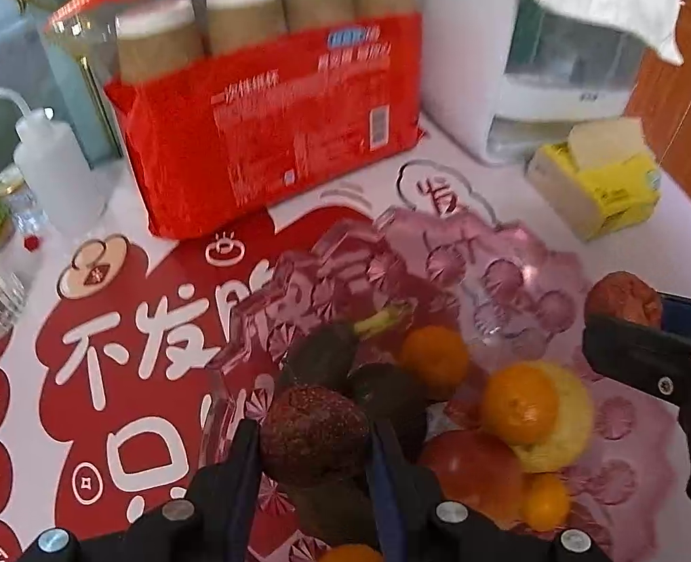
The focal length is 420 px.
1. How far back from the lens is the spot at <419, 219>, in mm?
271mm
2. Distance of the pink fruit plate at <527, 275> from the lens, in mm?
269mm
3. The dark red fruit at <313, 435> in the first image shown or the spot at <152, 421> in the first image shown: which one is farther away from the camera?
the spot at <152, 421> in the first image shown
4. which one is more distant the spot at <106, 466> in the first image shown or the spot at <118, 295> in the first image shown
the spot at <118, 295> in the first image shown
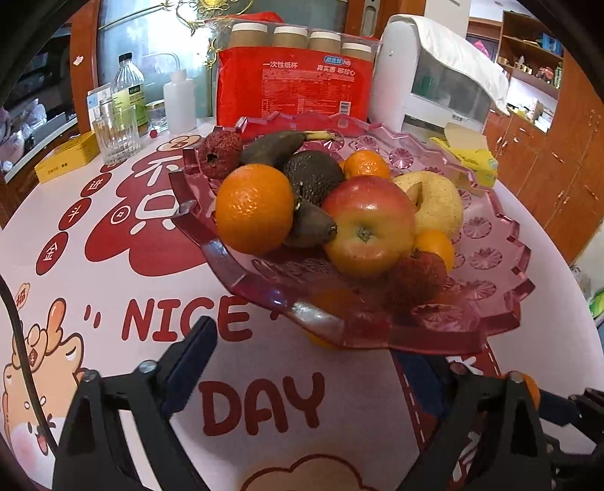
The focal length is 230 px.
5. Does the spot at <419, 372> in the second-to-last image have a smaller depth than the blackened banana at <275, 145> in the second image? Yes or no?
no
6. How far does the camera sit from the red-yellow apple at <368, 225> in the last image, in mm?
129mm
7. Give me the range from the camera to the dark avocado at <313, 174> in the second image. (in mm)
157mm
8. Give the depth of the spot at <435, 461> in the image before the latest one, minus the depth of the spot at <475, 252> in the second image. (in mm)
40mm
